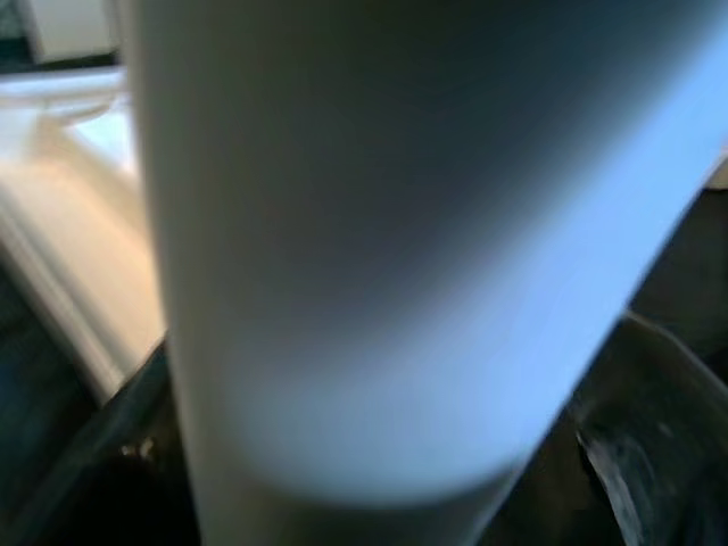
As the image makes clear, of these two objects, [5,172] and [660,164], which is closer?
[660,164]

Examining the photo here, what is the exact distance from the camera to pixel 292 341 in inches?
2.23

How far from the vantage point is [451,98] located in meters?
0.044

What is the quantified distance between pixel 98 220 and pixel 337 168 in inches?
8.87

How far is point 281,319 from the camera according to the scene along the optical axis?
2.21 inches

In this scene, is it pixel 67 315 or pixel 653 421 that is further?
pixel 67 315

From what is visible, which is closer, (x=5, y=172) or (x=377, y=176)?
(x=377, y=176)

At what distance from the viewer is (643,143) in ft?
0.177

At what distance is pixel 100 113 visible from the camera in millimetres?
275

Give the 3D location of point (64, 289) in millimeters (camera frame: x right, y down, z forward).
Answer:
(-127, 9, 193)

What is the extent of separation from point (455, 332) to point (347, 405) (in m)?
0.016

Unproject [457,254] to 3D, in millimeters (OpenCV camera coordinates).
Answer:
(10, -1, 50)

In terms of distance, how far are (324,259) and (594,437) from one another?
4.6 centimetres

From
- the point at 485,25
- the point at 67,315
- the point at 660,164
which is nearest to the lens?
the point at 485,25

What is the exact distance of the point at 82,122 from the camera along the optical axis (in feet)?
0.869

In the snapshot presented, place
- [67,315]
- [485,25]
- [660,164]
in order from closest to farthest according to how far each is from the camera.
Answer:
[485,25]
[660,164]
[67,315]

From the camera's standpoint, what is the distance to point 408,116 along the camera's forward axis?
0.147ft

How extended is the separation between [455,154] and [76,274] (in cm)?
20.6

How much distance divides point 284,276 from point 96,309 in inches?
6.66

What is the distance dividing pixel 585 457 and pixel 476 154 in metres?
0.046

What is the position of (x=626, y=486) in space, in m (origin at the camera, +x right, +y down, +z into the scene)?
(0.035, 0.029, 0.061)

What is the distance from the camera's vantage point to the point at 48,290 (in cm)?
19.1

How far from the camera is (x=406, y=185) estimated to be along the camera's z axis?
47mm
